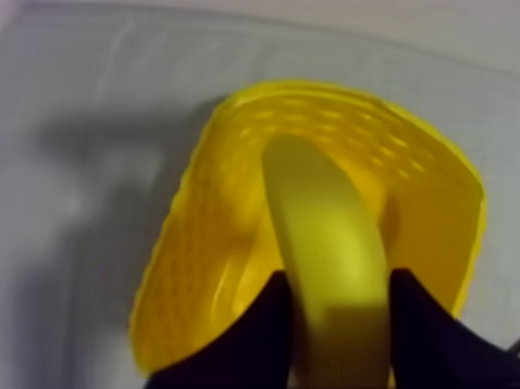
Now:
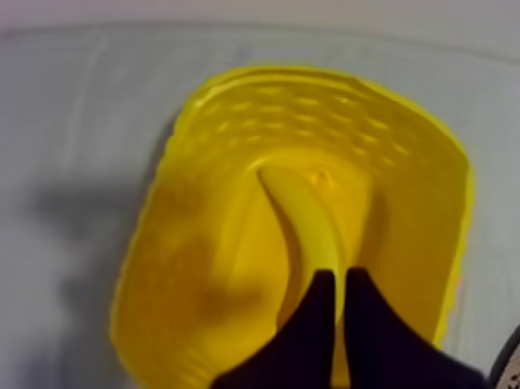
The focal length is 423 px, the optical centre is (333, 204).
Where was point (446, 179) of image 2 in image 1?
[458, 209]
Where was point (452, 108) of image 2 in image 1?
[472, 123]
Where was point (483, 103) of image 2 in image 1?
[504, 122]
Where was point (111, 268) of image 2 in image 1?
[118, 251]
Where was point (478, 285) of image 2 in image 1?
[474, 303]
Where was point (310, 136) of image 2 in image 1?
[329, 142]
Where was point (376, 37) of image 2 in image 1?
[406, 42]
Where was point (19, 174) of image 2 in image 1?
[31, 145]
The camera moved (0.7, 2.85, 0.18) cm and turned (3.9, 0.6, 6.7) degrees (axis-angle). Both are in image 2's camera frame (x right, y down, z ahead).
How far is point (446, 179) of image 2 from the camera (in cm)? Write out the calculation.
Same point in image 1: (458, 209)
Lens distortion: small
Without the rotation = (458, 209) rotated by (-3.9, -0.6, -6.7) degrees = (455, 223)
Shift in y = 223 - 179 = 44 px
Pixels from centre = 223 - 204 = 19 px
Depth = (focal length · move down - pixels from centre · move ahead) / shift = (423 · 2.85 - 19 · 0.18) / 44 = (1205.55 - 3.42) / 44 = 1202.13 / 44 = 27.3 cm
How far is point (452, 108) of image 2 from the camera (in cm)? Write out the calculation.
Same point in image 1: (472, 123)
Lens distortion: too large to triangulate
Estimated depth ≈ 40.2 cm
